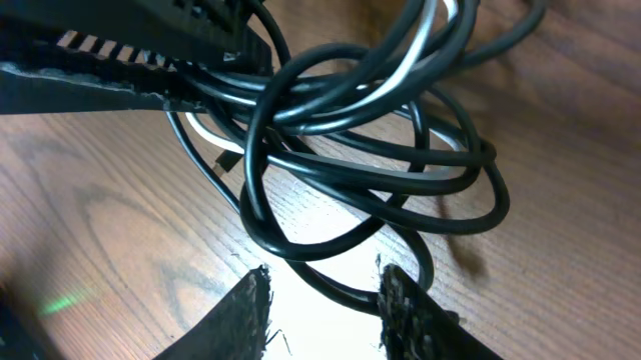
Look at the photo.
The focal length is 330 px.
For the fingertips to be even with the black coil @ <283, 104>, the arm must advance 0.02 m.
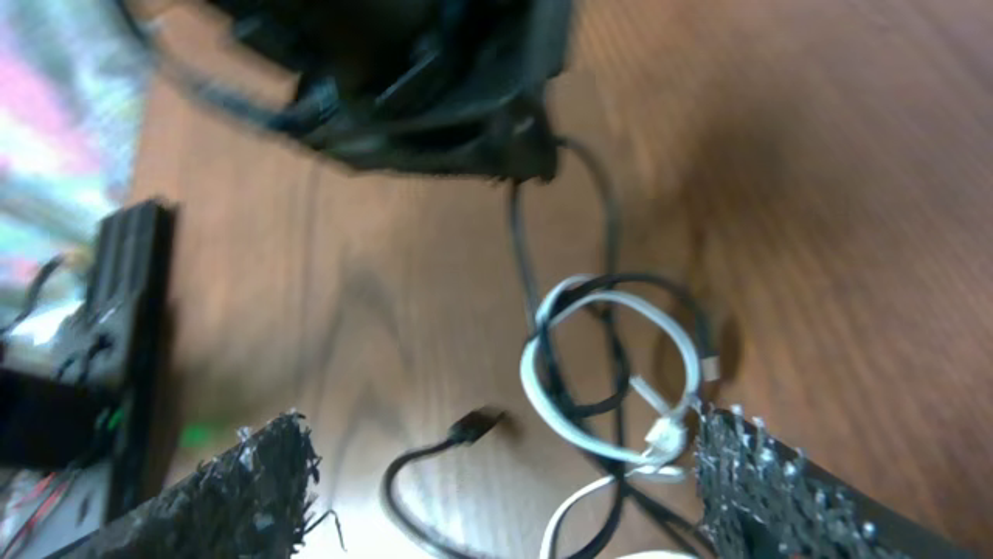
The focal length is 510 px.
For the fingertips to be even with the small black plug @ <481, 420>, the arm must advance 0.16 m.
